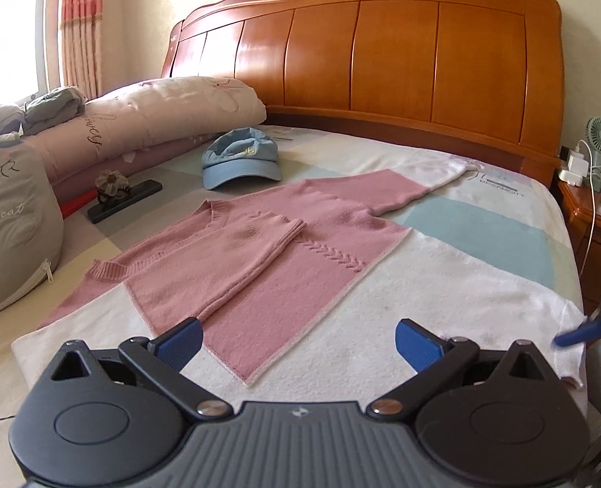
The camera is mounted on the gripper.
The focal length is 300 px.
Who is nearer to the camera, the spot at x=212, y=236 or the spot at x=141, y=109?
spot at x=212, y=236
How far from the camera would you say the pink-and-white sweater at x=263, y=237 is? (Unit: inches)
14.4
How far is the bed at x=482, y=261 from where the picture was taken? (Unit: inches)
12.5
